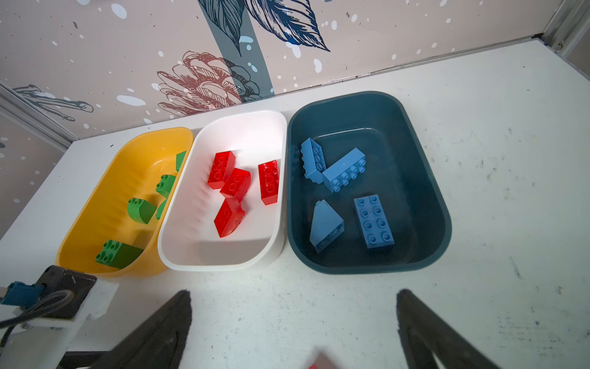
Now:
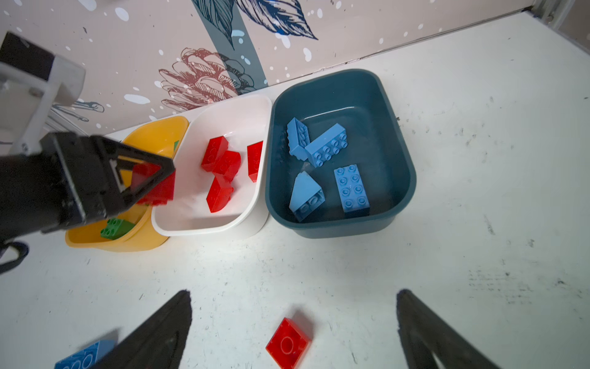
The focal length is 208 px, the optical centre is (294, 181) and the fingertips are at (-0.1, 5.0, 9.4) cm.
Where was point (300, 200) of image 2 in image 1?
[322, 233]
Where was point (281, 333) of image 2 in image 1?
out of view
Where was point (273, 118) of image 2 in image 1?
[289, 139]
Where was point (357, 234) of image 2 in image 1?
[381, 273]
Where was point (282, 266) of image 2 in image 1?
[301, 302]
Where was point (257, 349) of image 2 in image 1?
out of view
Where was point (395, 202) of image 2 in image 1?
[425, 245]
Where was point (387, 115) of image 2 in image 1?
[413, 147]
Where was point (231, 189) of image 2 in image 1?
[242, 212]
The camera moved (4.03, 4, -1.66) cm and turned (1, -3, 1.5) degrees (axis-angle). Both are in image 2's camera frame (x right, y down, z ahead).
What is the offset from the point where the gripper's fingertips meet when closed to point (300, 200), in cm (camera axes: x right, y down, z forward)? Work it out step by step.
Same point in image 1: (322, 233)
Lens distortion: small
With the camera's turn undone = (322, 233) rotated by (-1, 3, -1.5) degrees = (335, 236)
Parallax in y = 236 - 200 = 36 px
Pixels from centre = 236 - 181 = 55 px
Depth = (focal length · move down - pixels from centre · move ahead) / parallax = (208 · 4 - 55 · (-1.66)) / 36 = (832 - (-91.3)) / 36 = 923.3 / 36 = 25.6 cm
Right of the camera ≈ 0.8 cm
Down from the camera ≈ 2.2 cm
Offset = (right, down, depth) - fingertips = (0.8, 2.2, 25.6) - (-0.1, 5.0, 9.4) = (0.9, -2.8, 16.2) cm
Between the fingers? no
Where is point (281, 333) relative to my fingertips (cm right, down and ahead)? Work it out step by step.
Same point in image 1: out of view, so can't triangulate
Estimated depth ≈ 20.7 cm
Right of the camera ≈ -1.2 cm
Down from the camera ≈ 14.3 cm
Offset = (right, down, depth) - fingertips = (-1.2, 14.3, 20.7) - (-0.1, 5.0, 9.4) = (-1.1, 9.3, 11.3) cm
Between the fingers? no
